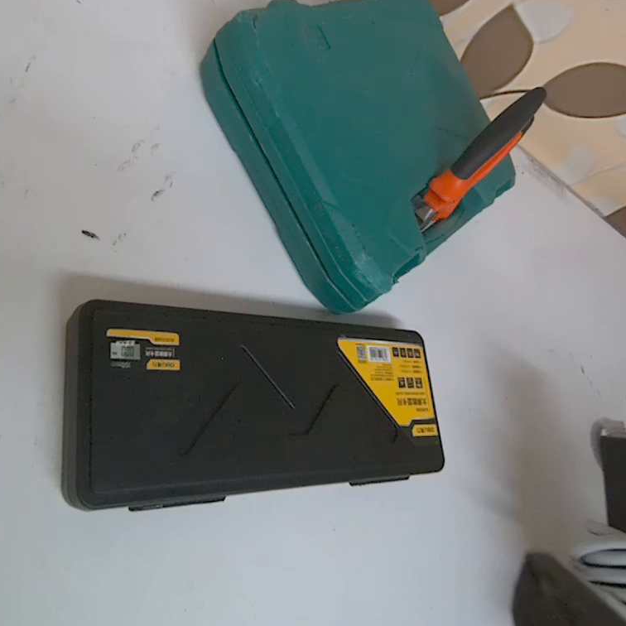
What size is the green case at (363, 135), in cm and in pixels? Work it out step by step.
True size ≈ 18.0 cm
Opposite edges: (292, 1), (426, 253)
Size in the image = sqrt((426 - 292)^2 + (253 - 1)^2) = 285 px
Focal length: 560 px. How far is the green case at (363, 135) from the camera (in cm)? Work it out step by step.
Depth = focal length * true size / size in the image = 560 * 18.0 / 285 = 35.4 cm
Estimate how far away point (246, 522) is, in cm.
30.0
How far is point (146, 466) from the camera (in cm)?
25.2
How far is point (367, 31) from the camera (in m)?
0.41
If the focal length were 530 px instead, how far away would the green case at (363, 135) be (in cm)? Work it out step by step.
Depth = focal length * true size / size in the image = 530 * 18.0 / 285 = 33.5 cm
